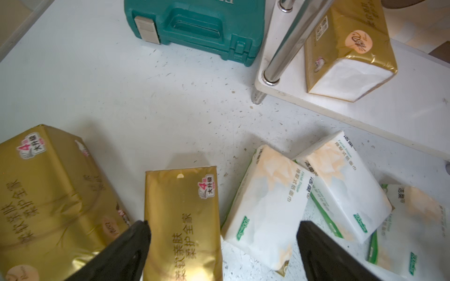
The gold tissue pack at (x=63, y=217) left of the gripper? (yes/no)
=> yes
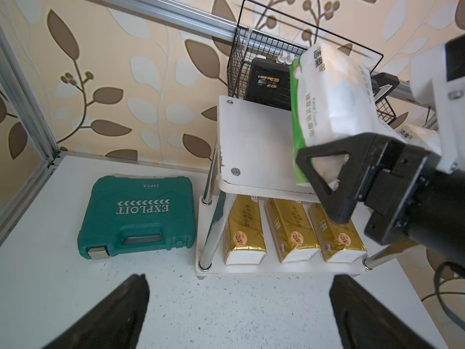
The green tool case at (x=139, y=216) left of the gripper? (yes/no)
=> yes
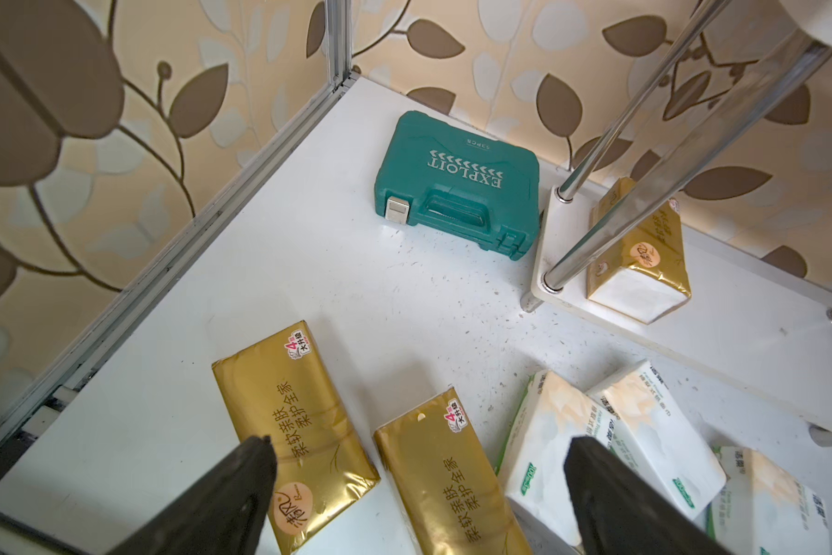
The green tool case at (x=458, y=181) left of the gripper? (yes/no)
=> no
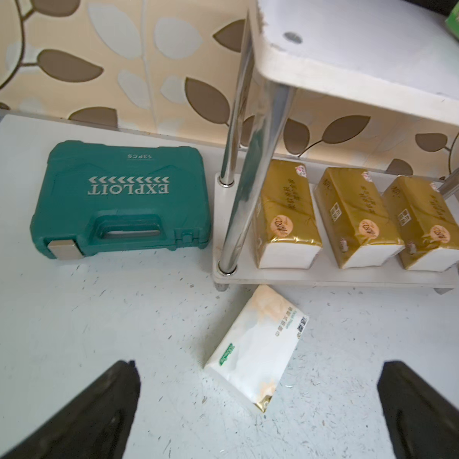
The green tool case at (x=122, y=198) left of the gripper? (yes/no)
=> yes
